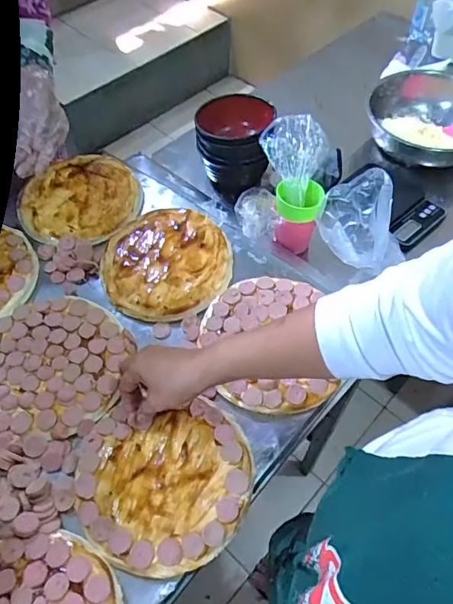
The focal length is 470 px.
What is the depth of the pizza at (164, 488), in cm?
52.9
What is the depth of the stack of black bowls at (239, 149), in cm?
87.5
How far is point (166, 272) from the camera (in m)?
0.69
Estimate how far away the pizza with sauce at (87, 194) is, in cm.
79.0
